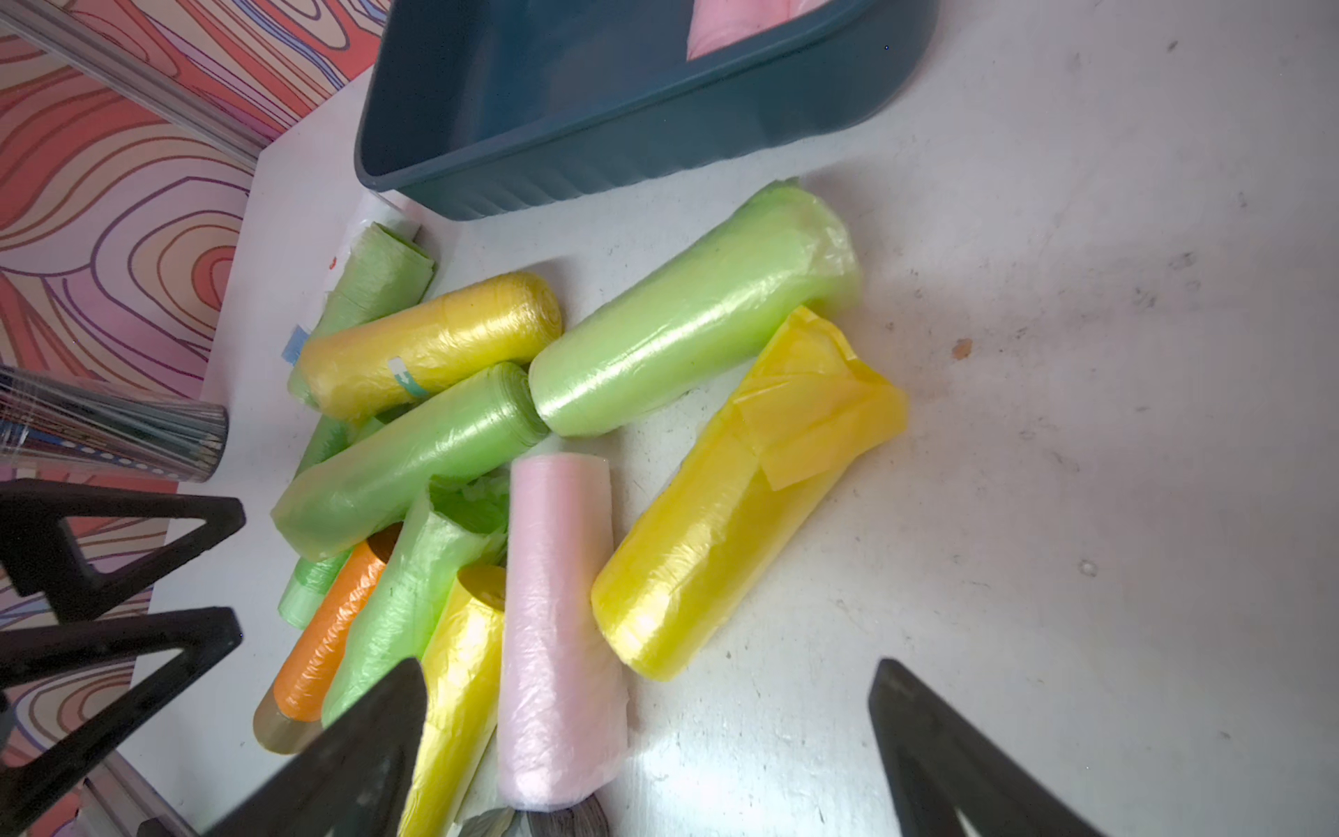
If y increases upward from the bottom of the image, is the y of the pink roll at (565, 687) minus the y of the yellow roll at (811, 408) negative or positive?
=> Negative.
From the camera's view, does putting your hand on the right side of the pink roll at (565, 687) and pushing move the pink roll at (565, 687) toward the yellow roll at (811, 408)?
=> No.
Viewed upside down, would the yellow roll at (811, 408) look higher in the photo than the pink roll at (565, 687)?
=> No.
